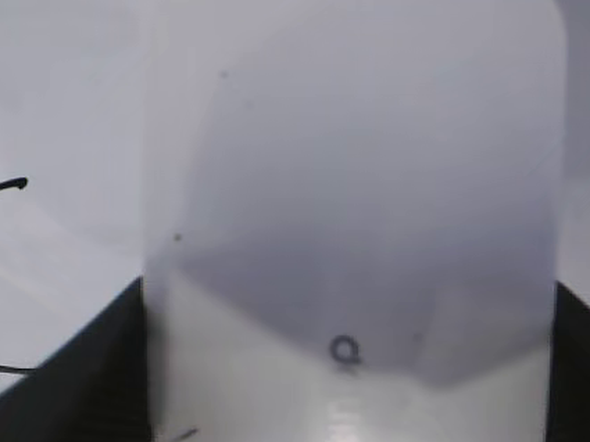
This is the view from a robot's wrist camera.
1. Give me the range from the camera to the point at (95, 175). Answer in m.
0.19 m.
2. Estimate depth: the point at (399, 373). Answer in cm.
10 cm.
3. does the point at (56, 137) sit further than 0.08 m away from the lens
Yes.
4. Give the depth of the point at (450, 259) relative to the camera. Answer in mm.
94 mm.
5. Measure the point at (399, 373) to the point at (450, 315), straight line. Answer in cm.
1 cm.
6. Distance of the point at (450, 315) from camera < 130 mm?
Yes.
